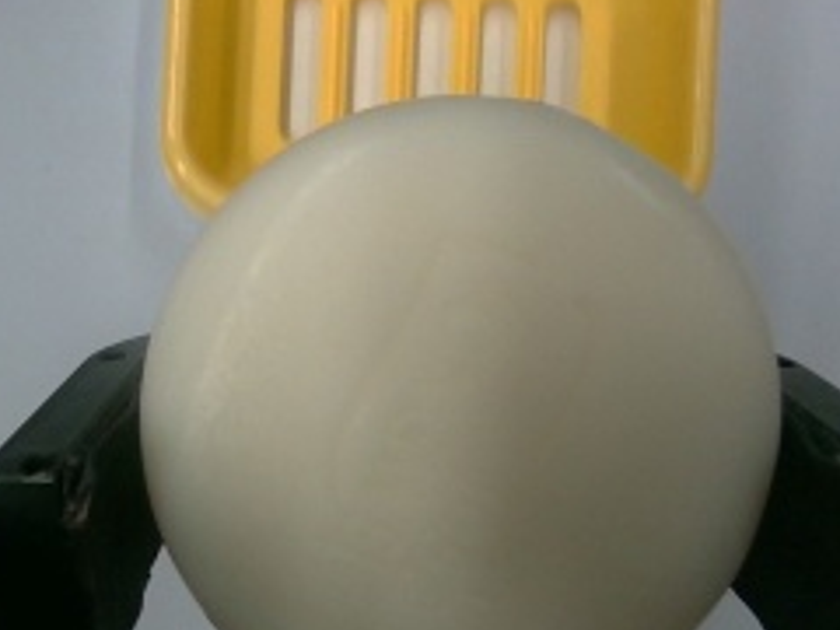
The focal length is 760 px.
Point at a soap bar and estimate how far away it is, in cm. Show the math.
Location: (463, 390)
Edge pixels: (145, 414), (775, 414)
Size in the image = 775 − 145 = 630 px
Actual size ≈ 5.5 cm
Depth = focal length × actual size / size in the image = 760 × 5.5 / 630 = 6.6 cm
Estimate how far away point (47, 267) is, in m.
0.21
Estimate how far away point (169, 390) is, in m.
0.07
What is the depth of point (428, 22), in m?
0.20
